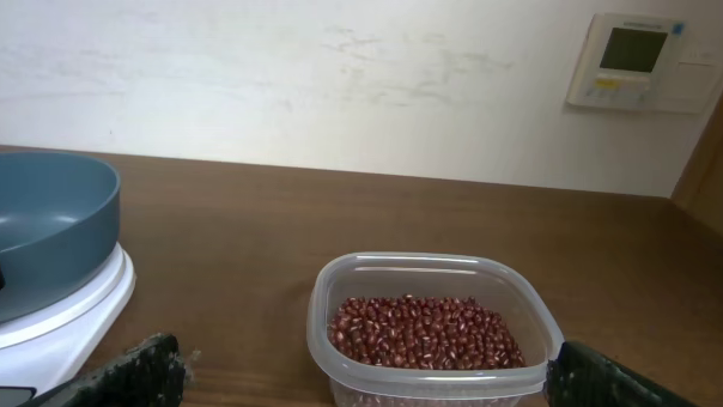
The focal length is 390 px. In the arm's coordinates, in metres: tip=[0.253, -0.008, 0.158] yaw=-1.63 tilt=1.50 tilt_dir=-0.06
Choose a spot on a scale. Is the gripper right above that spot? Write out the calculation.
Scale: pixel (43, 341)
Spot straight below the gripper: below the picture
Offset right in the picture ≈ -0.212 m
Offset up in the picture ≈ 0.120 m
Picture right, in the arm's axes = (cos(yaw), sin(yaw)) = (cos(-1.63), sin(-1.63)) = (-0.059, -0.998)
Picture up, in the arm's axes = (-sin(yaw), cos(yaw)) = (0.998, -0.059)
Move = offset right × picture right + offset up × picture up = -0.212 × (-0.059, -0.998) + 0.120 × (0.998, -0.059) = (0.132, 0.204) m
Target = tip + move = (0.253, -0.008) + (0.132, 0.204) = (0.385, 0.196) m
Length of the move = √(0.132² + 0.204²) = 0.243 m
Lined up (within 0.02 m)? 0.243 ≥ 0.02, so no
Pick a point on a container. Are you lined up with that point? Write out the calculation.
Container: pixel (392, 396)
Spot straight below the gripper: below the picture
Offset right in the picture ≈ 0.022 m
Offset up in the picture ≈ 0.083 m
Picture right, in the arm's axes = (cos(yaw), sin(yaw)) = (cos(-1.63), sin(-1.63)) = (-0.059, -0.998)
Picture up, in the arm's axes = (-sin(yaw), cos(yaw)) = (0.998, -0.059)
Move = offset right × picture right + offset up × picture up = 0.022 × (-0.059, -0.998) + 0.083 × (0.998, -0.059) = (0.082, -0.027) m
Target = tip + move = (0.253, -0.008) + (0.082, -0.027) = (0.335, -0.035) m
Length of the move = √(0.082² + (-0.027)²) = 0.086 m
Lined up (within 0.02 m)? 0.086 ≥ 0.02, so no
